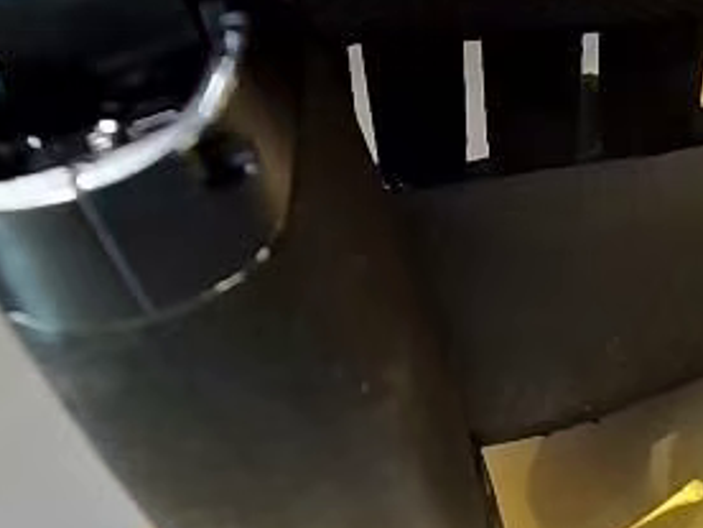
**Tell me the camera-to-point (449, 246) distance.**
About 0.072 meters.

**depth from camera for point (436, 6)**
0.061 meters, roughly.

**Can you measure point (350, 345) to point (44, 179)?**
~0.023 meters

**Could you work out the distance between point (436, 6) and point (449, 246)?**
Somewhere around 0.021 meters.

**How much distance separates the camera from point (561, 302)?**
It's about 0.076 meters away.

